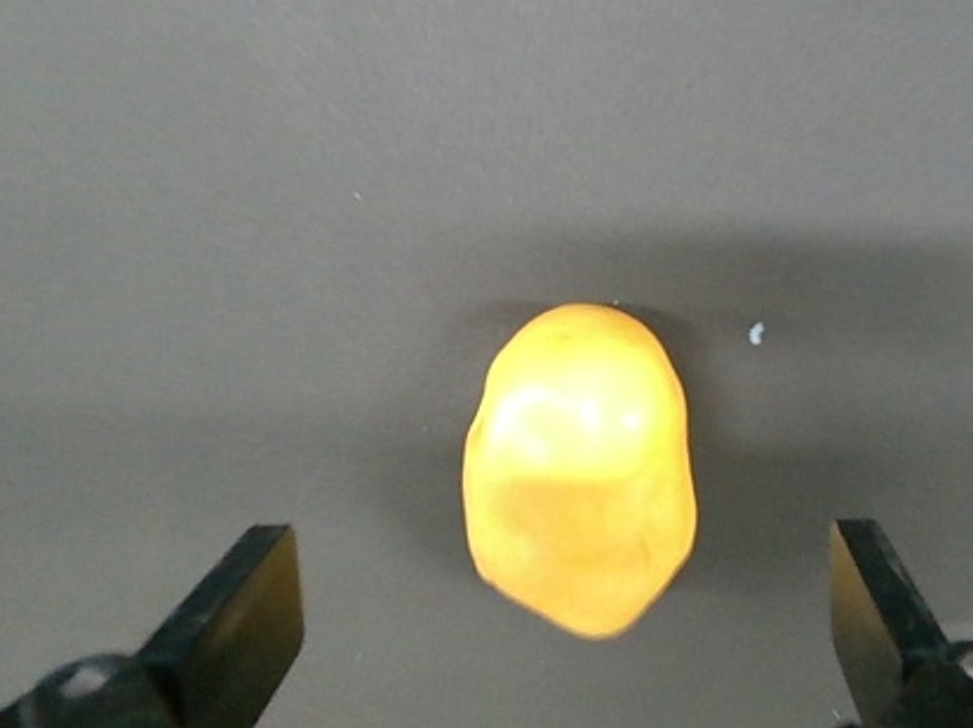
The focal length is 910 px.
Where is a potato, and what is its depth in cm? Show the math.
Position in the image: (579, 463)
Opposite edges: (579, 304), (579, 635)
Size in pixels = 635 - 304 = 331 px
Actual size ≈ 8.8 cm
Depth = focal length · actual size / size in pixels = 910 · 8.8 / 331 = 24.2 cm
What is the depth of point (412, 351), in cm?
27.7
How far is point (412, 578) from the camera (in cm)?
28.9
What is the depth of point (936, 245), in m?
0.273
